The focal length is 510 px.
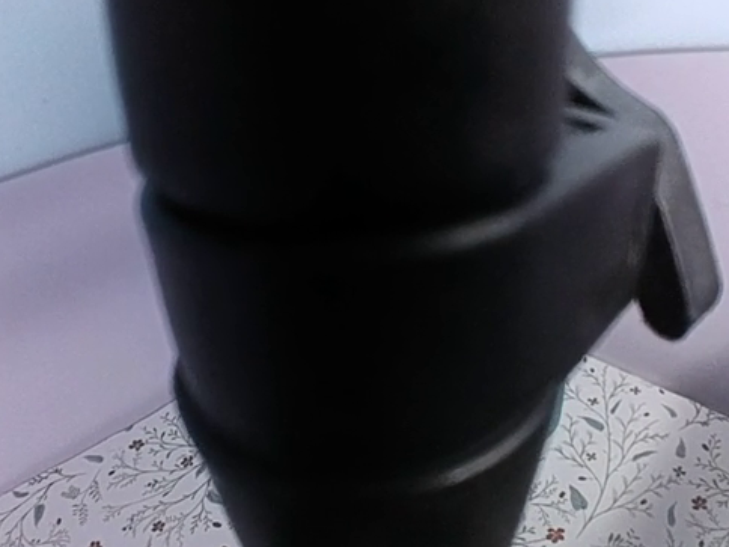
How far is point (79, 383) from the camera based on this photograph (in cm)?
53.1

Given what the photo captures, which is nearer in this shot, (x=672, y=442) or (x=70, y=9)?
(x=70, y=9)

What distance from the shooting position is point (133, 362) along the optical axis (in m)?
0.579

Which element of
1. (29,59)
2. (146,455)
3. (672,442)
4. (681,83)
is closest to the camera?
(29,59)

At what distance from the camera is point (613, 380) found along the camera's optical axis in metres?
0.589

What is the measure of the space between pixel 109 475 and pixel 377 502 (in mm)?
585

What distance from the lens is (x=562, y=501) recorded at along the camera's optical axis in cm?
45.5

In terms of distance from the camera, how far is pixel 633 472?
18.43 inches

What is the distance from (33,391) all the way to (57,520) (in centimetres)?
14.7

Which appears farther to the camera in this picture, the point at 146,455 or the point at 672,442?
the point at 146,455

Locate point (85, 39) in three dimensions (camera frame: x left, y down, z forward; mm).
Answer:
(278, -226, 420)

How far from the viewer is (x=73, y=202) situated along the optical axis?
47.1 cm

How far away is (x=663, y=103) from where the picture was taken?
0.480 meters

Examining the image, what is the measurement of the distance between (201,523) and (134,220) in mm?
329

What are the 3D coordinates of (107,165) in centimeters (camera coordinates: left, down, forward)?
(27.0, -11.1, 48.6)

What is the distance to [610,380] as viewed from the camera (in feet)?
1.935

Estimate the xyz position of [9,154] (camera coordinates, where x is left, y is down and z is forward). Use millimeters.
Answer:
(343, -111, 407)

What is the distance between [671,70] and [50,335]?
734 millimetres

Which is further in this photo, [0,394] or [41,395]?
[41,395]

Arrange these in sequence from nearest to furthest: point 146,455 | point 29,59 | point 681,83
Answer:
point 29,59 → point 681,83 → point 146,455

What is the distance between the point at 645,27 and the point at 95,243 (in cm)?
64.2

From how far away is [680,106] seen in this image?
46.7 cm

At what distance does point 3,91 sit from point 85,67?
0.285 ft
